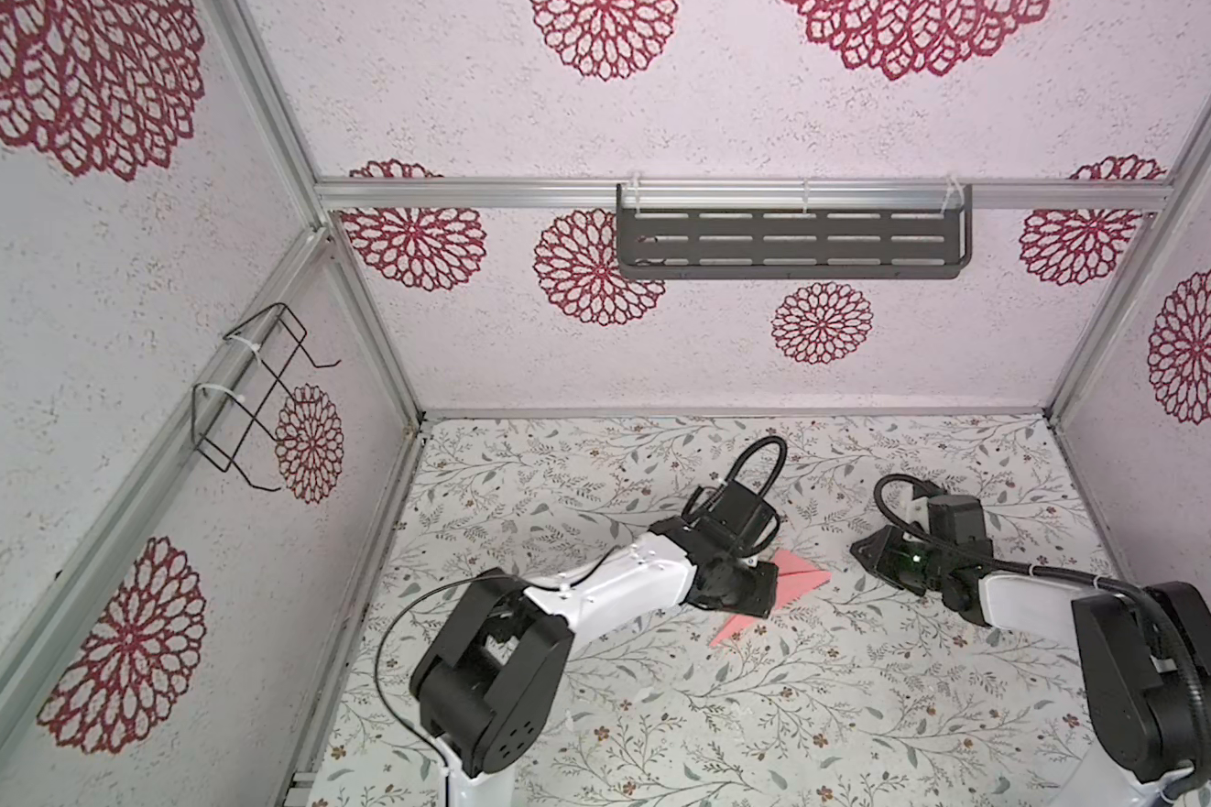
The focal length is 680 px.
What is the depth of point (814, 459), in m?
1.180
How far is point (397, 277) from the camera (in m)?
1.065
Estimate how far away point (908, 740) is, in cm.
87.2
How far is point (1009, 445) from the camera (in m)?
1.195
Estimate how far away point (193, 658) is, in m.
0.754
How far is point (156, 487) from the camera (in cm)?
65.2
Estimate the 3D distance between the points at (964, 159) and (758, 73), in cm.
30.8
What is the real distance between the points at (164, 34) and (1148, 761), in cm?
111.7
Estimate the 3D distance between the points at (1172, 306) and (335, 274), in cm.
123.8
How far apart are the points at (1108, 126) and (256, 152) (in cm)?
110.1
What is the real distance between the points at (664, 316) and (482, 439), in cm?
38.9
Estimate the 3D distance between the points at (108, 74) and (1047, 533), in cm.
126.9
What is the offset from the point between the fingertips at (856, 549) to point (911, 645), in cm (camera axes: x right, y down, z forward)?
7.1, 13.1, -3.3
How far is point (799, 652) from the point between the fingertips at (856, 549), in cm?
17.0
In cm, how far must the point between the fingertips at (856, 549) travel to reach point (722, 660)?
25.0
